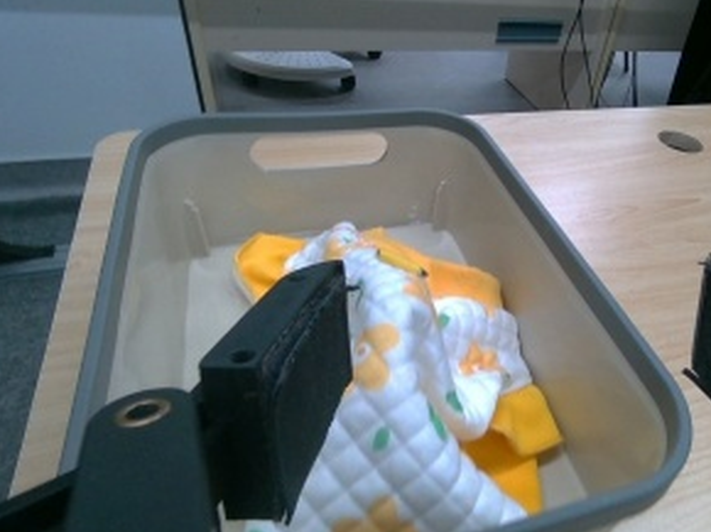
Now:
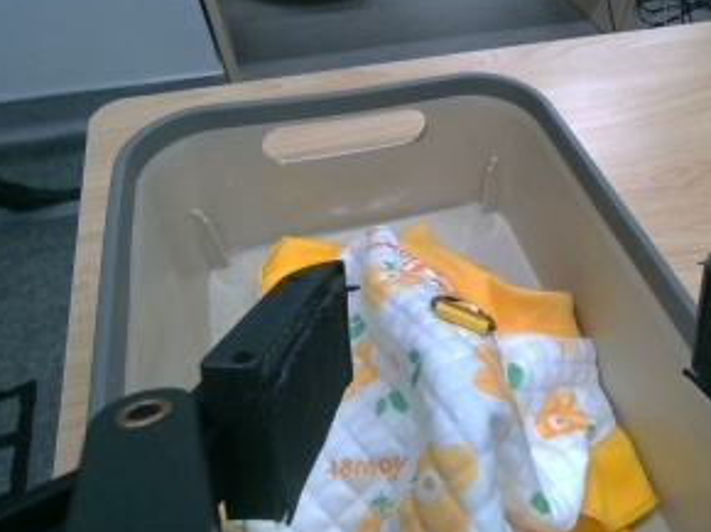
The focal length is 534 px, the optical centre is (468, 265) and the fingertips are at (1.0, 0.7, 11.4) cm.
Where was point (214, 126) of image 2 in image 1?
[213, 130]
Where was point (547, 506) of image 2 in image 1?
[460, 407]
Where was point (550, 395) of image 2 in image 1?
[474, 347]
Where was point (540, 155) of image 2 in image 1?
[478, 173]
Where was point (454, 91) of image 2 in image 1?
[412, 122]
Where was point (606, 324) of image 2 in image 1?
[528, 305]
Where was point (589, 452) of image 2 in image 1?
[504, 392]
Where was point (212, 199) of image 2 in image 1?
[202, 194]
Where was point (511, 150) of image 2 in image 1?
[457, 175]
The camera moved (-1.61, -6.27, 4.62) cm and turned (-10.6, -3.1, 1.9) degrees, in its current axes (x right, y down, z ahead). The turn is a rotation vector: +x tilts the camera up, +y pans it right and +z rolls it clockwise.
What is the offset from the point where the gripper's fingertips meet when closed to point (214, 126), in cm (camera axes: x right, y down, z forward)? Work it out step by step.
In image 1: (213, 130)
Lens distortion: small
Corrected for the turn = (213, 130) rotated by (10.6, 3.1, -1.9) degrees = (226, 32)
Shift in y = 32 − 126 = -94 px
Pixels from centre = 32 − 265 = -233 px
Depth = (focal length × move down − pixels from centre × move ahead) / shift = (534 × (-6.27) − (-233) × 4.62) / (-94) = (-3348.18 − (-1076.46)) / (-94) = -2271.72 / (-94) = 24.2 cm
Right of the camera = (x − centre x) × depth / focal length = (214 − 468) × 24.2 / 534 = -11.5 cm
Down from the camera = (y − centre y) × depth / focal length = (126 − 265) × 24.2 / 534 = -6.3 cm
From the fingertips = (right, down, depth) − fingertips = (-11.5, -6.3, 24.2) − (1.0, 0.7, 11.4) = (-12.5, -7.0, 12.8) cm
Would the fingertips close on that exact spot? no
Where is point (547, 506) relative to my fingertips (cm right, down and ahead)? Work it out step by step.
In image 1: (460, 407)
Lens distortion: small
Corrected for the turn = (460, 407) rotated by (10.6, 3.1, -1.9) degrees = (492, 305)
Shift in y = 305 − 506 = -201 px
Pixels from centre = 305 − 265 = 40 px
Depth = (focal length × move down − pixels from centre × move ahead) / shift = (534 × (-6.27) − 40 × 4.62) / (-201) = (-3348.18 − 184.8) / (-201) = -3532.98 / (-201) = 17.6 cm
Right of the camera = (x − centre x) × depth / focal length = (547 − 468) × 17.6 / 534 = 2.6 cm
Down from the camera = (y − centre y) × depth / focal length = (506 − 265) × 17.6 / 534 = 7.9 cm
From the fingertips = (right, down, depth) − fingertips = (2.6, 7.9, 17.6) − (1.0, 0.7, 11.4) = (1.6, 7.2, 6.2) cm
Would the fingertips close on that exact spot? no
